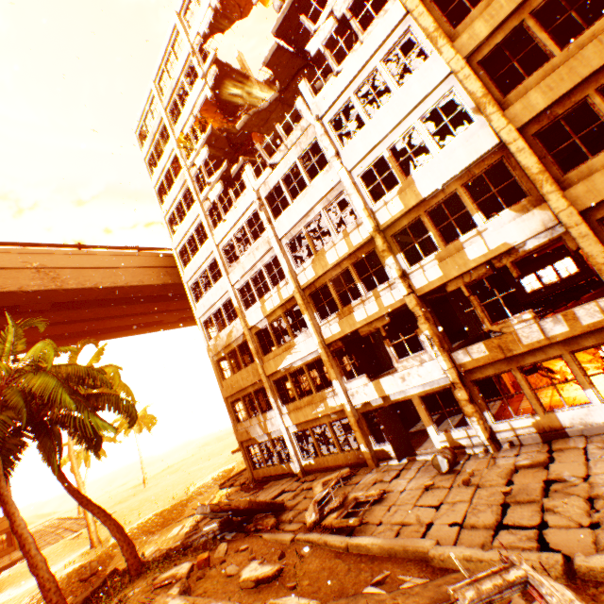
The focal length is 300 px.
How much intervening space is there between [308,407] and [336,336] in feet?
14.3

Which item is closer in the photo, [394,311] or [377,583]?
[377,583]

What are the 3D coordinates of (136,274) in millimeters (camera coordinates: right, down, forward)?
(-13111, -2204, 23906)

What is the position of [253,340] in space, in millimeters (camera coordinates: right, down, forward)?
(-2927, 2302, 18188)

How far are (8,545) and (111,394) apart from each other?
42613 millimetres

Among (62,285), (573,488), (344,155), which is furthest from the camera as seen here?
(62,285)

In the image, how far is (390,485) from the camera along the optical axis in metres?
10.6

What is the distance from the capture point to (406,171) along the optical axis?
601 inches

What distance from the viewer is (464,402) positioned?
10398mm

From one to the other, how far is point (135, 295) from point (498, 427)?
2578 centimetres

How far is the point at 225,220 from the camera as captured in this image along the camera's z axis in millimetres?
19266

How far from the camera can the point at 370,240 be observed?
1253 centimetres

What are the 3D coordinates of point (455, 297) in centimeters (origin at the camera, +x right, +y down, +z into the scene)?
(740, -21, 1458)

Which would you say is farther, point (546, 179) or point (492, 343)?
point (492, 343)

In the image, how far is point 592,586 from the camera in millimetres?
4656

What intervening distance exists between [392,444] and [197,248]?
2051cm

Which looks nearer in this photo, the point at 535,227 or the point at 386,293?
the point at 535,227

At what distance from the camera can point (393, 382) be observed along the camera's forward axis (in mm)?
12297

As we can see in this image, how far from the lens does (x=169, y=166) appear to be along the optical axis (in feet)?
76.1

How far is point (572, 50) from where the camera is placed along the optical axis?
26.5 ft

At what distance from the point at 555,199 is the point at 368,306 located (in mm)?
6776

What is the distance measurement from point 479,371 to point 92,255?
82.6ft

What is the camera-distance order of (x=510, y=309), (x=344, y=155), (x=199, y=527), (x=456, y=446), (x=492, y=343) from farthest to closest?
(x=510, y=309) > (x=199, y=527) > (x=344, y=155) > (x=456, y=446) > (x=492, y=343)
